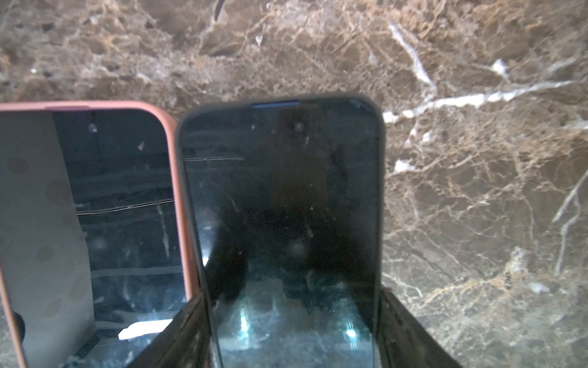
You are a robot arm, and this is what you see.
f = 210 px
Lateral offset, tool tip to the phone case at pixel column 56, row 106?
left 88 millimetres
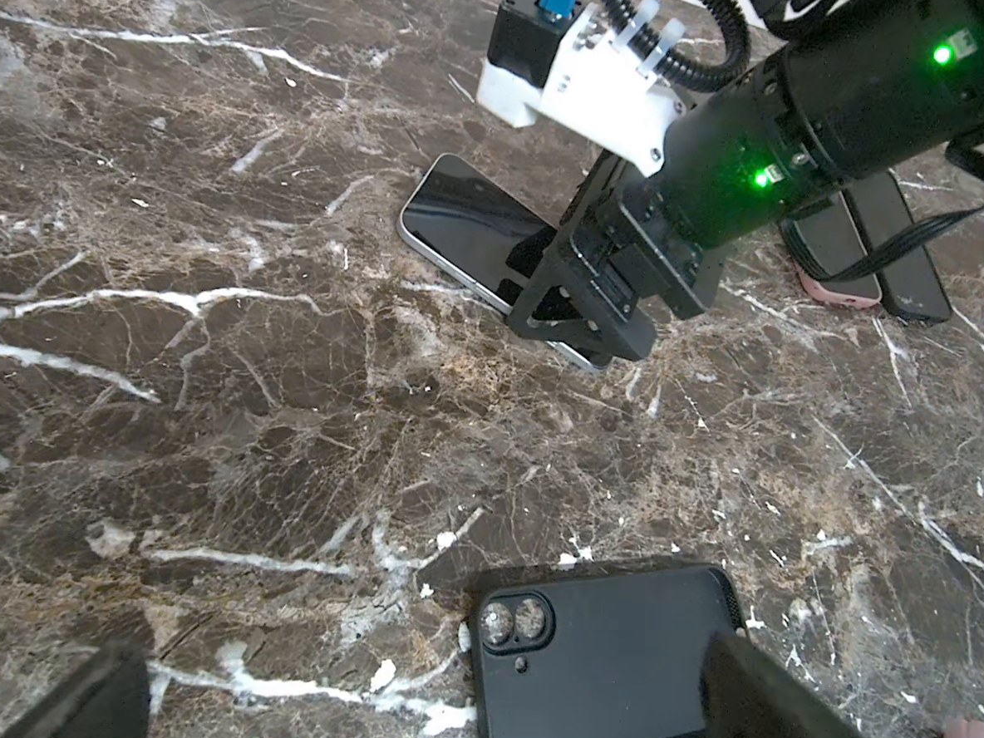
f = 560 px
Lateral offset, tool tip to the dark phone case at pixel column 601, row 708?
right 81 millimetres
